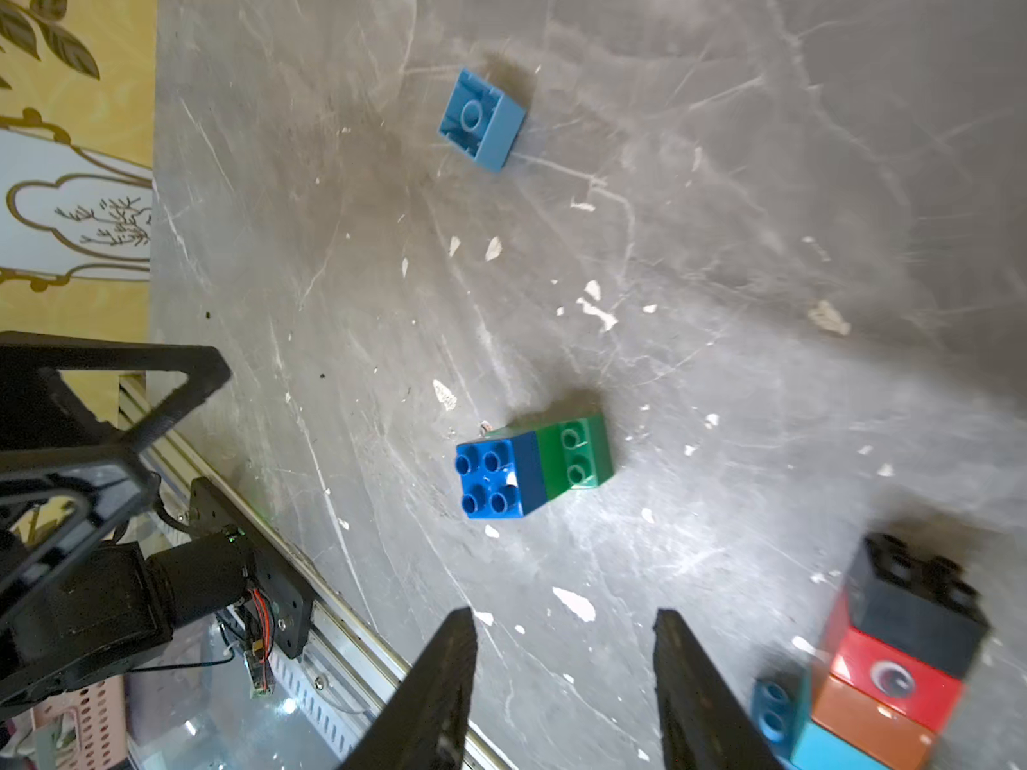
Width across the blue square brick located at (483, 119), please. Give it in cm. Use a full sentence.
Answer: The blue square brick located at (483, 119) is approximately 3.9 centimeters in width.
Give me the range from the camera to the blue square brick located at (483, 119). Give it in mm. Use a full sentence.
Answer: The range from the camera to the blue square brick located at (483, 119) is 220 millimeters.
